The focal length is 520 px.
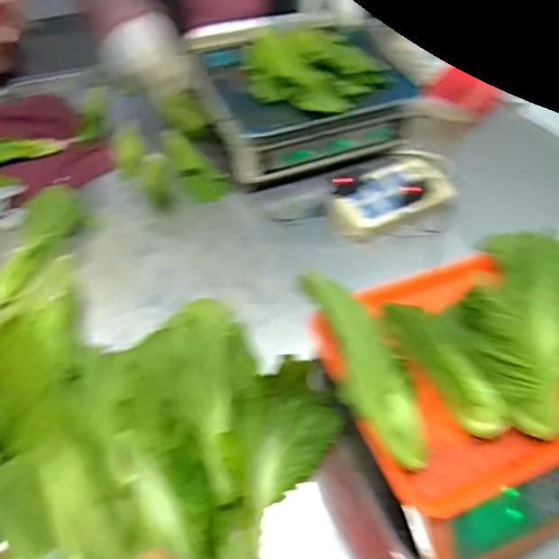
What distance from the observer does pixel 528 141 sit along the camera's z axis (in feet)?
3.364

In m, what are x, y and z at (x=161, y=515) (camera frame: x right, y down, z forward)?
(-0.110, 0.221, 0.486)

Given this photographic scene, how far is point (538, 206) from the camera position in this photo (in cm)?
105.9

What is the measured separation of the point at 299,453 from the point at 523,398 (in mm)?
237

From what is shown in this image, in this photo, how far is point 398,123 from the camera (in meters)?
0.880

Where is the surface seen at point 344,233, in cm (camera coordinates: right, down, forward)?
(9.9, -7.1, 78.9)

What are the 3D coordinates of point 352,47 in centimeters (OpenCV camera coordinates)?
(11.6, -36.7, 82.1)

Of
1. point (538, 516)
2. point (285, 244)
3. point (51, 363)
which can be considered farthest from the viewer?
point (285, 244)

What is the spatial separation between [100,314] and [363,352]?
36.2 centimetres

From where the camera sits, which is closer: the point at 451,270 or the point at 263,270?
the point at 451,270

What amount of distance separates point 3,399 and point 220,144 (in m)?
0.507

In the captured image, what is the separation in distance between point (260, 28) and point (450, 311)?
729 mm

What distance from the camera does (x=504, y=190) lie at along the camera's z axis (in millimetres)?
1074

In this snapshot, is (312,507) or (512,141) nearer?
(312,507)

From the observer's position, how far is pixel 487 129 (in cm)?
105.6

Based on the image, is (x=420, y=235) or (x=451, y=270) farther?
(x=420, y=235)

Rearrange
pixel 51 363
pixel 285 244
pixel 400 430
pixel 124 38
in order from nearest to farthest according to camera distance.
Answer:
pixel 400 430 → pixel 51 363 → pixel 124 38 → pixel 285 244

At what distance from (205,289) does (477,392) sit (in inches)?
14.73

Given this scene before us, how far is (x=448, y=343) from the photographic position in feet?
1.672

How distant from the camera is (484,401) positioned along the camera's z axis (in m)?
0.483

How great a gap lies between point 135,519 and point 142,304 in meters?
0.280

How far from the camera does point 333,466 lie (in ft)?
1.944

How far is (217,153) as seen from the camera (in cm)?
86.4
